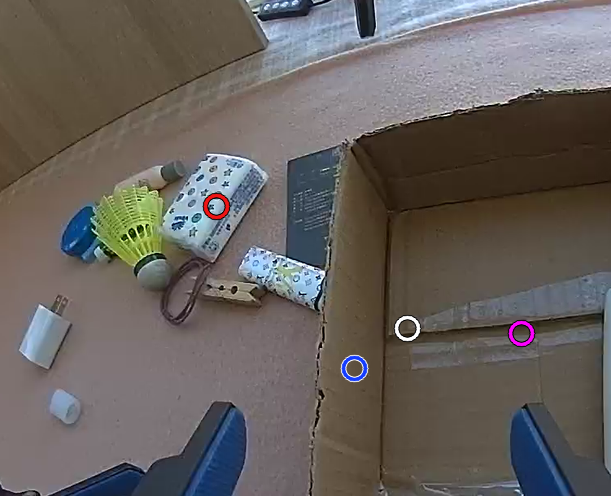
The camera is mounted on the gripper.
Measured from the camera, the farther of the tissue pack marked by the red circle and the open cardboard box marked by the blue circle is the tissue pack.
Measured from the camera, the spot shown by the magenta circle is 222 mm away.
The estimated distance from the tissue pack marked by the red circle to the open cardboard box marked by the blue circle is 169 mm.
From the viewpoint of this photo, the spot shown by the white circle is 250 mm away.
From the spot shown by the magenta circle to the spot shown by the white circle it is 58 mm.
